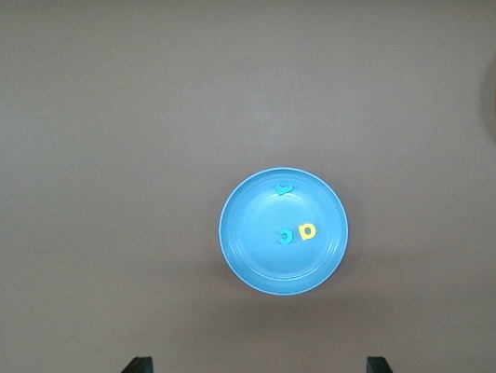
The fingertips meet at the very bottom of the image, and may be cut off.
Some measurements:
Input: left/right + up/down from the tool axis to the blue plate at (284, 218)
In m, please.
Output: 0.010 metres right and 0.041 metres up should do it.
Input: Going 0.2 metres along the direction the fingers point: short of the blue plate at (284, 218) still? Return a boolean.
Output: True
